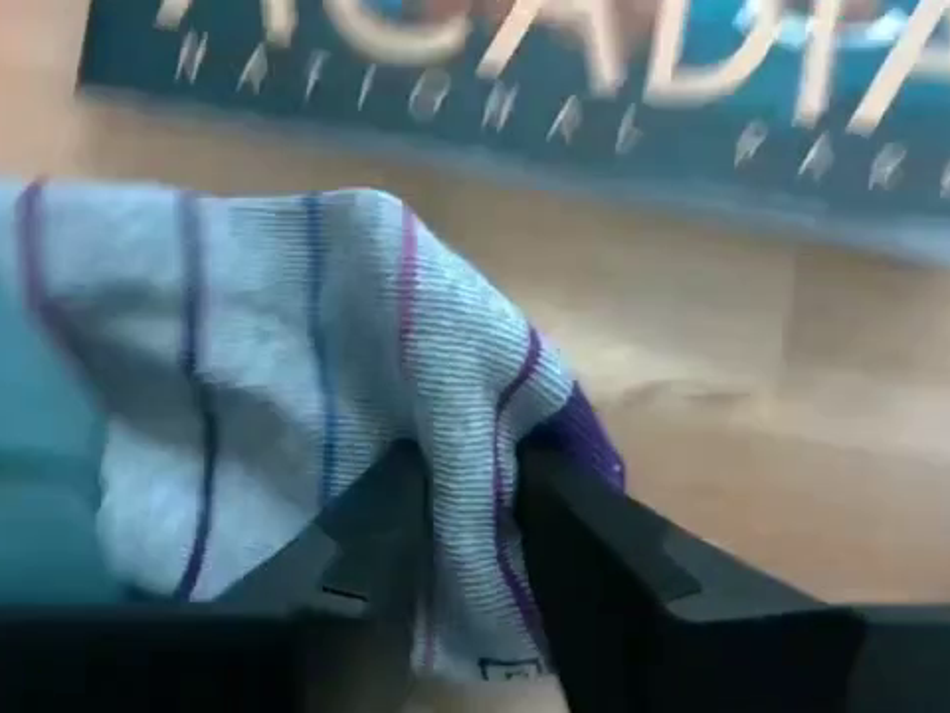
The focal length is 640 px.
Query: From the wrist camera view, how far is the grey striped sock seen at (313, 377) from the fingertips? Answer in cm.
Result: 3.2
